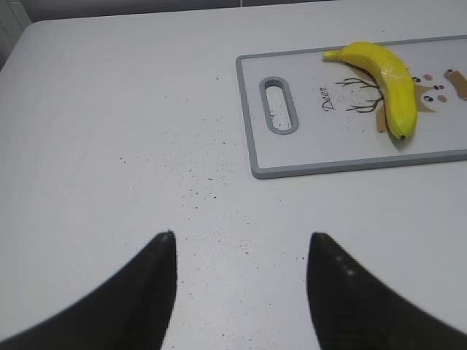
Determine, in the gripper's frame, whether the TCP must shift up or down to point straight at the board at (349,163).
Down
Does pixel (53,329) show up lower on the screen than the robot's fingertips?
Yes
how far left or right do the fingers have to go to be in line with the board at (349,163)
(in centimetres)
12.5 cm to the right
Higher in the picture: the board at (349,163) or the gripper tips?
The board at (349,163)
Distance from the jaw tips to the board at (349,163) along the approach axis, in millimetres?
Approx. 279 mm
